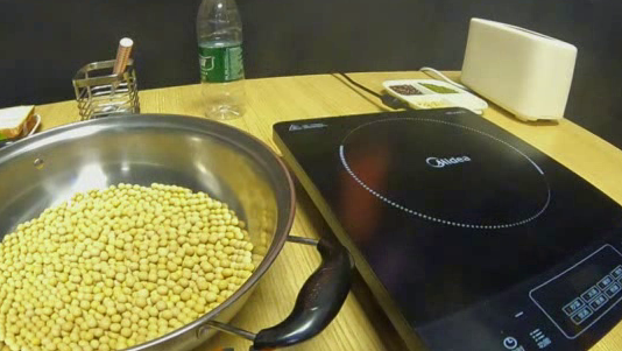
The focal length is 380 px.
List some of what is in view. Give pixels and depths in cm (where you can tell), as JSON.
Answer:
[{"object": "water bottle", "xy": [219, 40]}, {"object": "white toaster", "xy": [518, 65], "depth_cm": 56.1}, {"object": "little tray", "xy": [430, 90], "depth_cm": 63.3}, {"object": "small wire holder", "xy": [100, 88]}, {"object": "induction cooktop", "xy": [472, 210], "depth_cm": 26.3}]

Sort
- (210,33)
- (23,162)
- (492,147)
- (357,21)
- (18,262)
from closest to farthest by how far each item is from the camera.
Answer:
(18,262), (23,162), (492,147), (210,33), (357,21)

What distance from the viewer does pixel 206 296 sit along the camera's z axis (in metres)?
0.211

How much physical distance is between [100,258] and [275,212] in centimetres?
13.2

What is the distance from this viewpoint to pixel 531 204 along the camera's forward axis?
0.272 m

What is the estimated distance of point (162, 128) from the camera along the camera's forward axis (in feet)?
1.031

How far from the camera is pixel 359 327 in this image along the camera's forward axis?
0.224 meters

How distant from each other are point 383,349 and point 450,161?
199 millimetres

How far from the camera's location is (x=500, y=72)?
0.613 m

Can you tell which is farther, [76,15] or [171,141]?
[76,15]

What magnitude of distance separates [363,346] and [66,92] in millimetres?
809

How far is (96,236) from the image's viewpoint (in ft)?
0.810

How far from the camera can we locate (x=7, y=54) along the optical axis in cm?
56.7

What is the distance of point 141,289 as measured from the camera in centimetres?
21.0

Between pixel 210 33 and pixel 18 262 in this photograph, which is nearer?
pixel 18 262

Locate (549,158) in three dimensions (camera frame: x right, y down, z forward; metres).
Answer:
(0.263, -0.020, 0.347)

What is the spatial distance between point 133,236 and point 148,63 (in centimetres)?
59.7

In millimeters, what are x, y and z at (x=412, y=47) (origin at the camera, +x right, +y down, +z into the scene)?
(277, -369, 893)
